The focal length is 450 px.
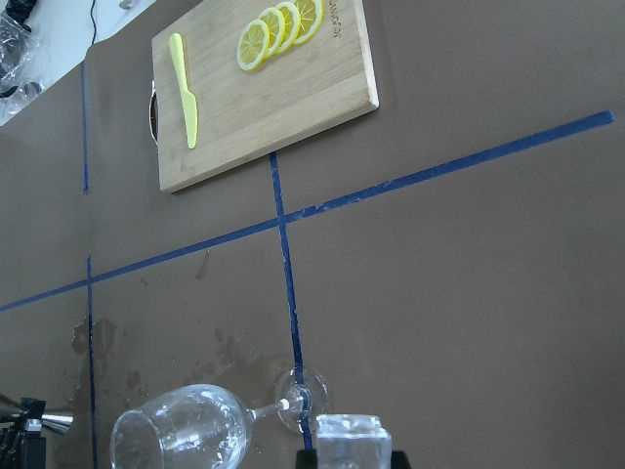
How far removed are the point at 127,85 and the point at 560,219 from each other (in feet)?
2.15

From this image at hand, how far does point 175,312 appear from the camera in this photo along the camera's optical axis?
1.977 feet

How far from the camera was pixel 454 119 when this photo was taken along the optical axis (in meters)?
0.41

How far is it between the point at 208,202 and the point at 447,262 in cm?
32.2

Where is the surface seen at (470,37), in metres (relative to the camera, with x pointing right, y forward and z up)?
(0.142, 0.410, 0.178)

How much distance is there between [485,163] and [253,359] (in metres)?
0.32

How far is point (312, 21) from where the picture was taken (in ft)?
1.61

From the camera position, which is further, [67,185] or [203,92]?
[67,185]

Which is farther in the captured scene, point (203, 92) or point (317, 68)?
point (203, 92)

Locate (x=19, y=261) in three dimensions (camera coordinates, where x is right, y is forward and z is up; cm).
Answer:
(-57.6, 88.0, -5.5)

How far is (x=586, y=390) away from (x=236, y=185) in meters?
0.41

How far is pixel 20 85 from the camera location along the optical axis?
1.13 meters

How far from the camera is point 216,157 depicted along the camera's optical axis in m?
0.56

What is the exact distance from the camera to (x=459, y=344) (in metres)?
0.39

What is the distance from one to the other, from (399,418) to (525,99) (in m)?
0.30

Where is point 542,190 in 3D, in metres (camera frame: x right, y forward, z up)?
(0.184, 0.363, 0.035)

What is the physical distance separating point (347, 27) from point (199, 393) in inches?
14.89

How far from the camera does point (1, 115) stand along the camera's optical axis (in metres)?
1.17

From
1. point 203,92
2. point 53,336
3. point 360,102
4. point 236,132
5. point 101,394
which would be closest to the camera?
point 360,102

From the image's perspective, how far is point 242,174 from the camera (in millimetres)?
557

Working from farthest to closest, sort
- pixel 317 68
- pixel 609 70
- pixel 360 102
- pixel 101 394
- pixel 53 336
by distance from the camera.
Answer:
pixel 53 336
pixel 101 394
pixel 317 68
pixel 360 102
pixel 609 70

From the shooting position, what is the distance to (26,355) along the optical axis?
0.82 metres

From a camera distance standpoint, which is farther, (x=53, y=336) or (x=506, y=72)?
(x=53, y=336)
